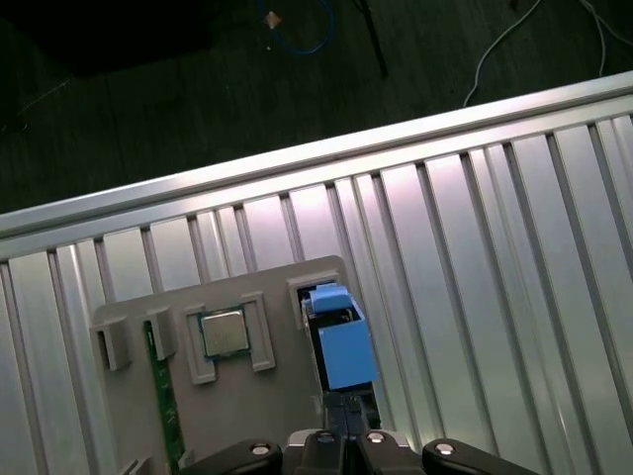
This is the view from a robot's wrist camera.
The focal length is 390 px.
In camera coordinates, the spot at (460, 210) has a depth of 33.1cm.
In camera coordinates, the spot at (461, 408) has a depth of 32.0cm.
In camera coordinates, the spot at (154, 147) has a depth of 112.6cm.
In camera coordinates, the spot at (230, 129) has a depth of 113.7cm.
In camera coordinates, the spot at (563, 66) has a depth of 118.8cm.
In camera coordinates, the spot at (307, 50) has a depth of 116.9cm.
